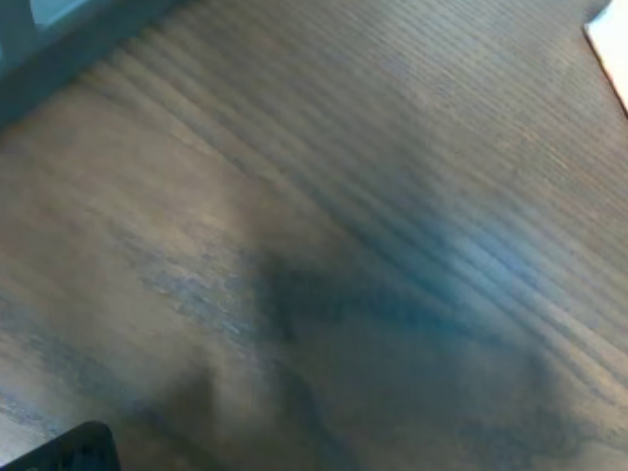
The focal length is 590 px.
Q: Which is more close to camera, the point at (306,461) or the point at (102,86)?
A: The point at (306,461) is closer.
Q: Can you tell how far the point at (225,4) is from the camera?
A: It's roughly 20.2 centimeters from the lens.
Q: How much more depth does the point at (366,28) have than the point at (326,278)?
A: It's 3.5 centimeters deeper.
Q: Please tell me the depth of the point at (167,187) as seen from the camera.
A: Approximately 17.7 centimeters.
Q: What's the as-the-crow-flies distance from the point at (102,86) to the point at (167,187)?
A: My estimate is 3.6 centimeters.
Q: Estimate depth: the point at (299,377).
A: Around 16.6 centimeters.
